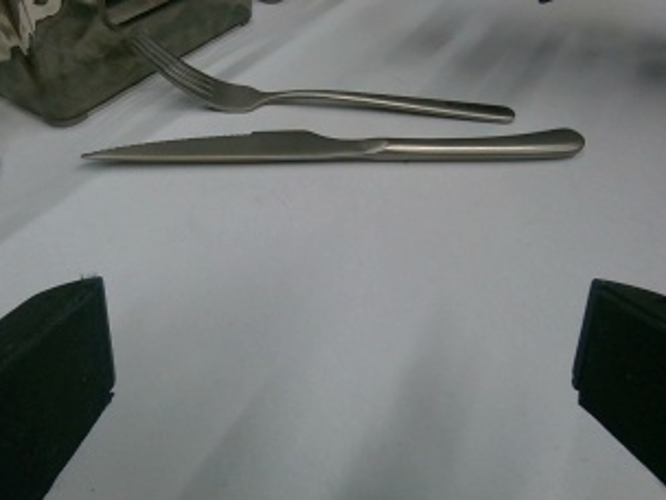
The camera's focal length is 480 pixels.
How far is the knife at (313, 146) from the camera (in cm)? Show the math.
Actual size ≈ 22.6 cm
Endpoints: (103, 150), (583, 143)
Apparent size = √((583 - 103)² + (150 - 143)²) = 480 px
Depth = focal length · actual size / apparent size = 480 · 22.6 / 480 = 22.6 cm
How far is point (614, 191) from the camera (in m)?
0.23
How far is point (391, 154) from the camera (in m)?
0.22
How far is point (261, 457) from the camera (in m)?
0.13
